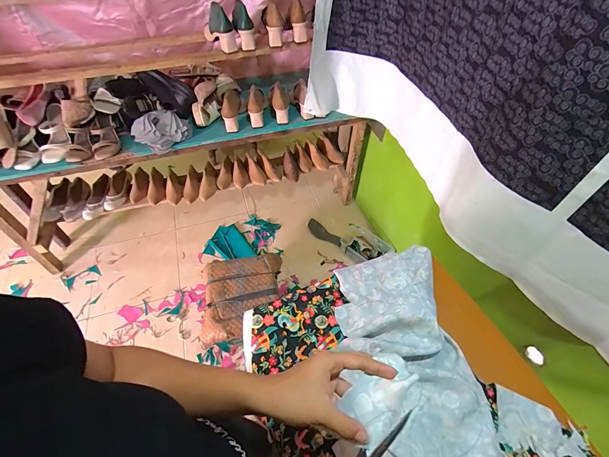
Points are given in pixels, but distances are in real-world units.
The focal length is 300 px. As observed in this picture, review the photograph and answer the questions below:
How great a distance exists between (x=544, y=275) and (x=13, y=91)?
1.79 m

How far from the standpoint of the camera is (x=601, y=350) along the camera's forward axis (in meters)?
0.69

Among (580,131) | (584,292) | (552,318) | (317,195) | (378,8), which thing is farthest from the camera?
(317,195)

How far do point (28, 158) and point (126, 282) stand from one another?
676 millimetres

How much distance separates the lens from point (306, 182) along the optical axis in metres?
1.87

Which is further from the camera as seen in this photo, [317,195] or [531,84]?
[317,195]

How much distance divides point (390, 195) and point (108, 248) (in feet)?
5.01

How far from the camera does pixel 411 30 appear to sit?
100.0cm

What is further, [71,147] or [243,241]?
[243,241]

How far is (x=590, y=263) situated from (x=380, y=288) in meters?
0.43

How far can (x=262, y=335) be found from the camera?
598 millimetres

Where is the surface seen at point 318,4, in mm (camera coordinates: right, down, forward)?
(45, -737, 995)

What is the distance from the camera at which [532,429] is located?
0.52 meters

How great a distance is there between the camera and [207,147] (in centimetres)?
120.3

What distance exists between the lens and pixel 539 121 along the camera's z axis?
0.59 meters

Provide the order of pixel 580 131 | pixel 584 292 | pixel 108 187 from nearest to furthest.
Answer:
pixel 580 131 → pixel 584 292 → pixel 108 187

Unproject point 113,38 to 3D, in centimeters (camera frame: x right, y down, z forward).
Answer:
(-80.0, -79.2, 126.3)

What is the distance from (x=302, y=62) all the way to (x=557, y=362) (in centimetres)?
147.9

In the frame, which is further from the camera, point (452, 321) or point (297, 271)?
point (297, 271)

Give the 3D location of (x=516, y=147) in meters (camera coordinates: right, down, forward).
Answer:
(0.453, -0.174, 0.647)

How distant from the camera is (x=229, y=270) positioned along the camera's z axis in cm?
121.6

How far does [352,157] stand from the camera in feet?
5.07

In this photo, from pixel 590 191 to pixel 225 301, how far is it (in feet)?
3.48
